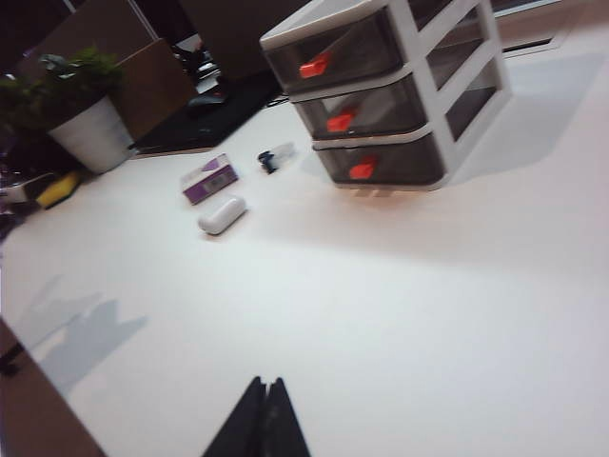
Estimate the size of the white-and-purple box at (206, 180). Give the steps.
Physical span: about 7.2 cm
Endpoints: (184, 194), (231, 165)
Span in the image = sqrt((231 - 184)^2 + (194 - 165)^2) = 55 px
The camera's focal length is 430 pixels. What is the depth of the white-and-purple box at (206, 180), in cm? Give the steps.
Depth = focal length * physical span / span in the image = 430 * 7.2 / 55 = 56.3 cm
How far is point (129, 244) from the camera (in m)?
0.576
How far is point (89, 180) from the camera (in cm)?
99.9
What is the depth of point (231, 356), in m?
0.313
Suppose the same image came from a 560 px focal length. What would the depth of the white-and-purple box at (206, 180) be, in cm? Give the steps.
Depth = focal length * physical span / span in the image = 560 * 7.2 / 55 = 73.3 cm
